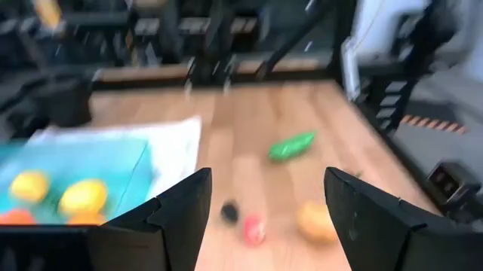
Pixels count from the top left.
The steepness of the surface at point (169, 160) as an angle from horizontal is 1°.
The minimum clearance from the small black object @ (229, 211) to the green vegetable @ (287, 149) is 121 millimetres.
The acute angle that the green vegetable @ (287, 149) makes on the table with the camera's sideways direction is 24°.
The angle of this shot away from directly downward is 54°.
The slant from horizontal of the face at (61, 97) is 84°.
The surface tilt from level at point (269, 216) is 0°.
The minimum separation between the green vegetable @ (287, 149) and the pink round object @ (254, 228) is 130 millimetres.
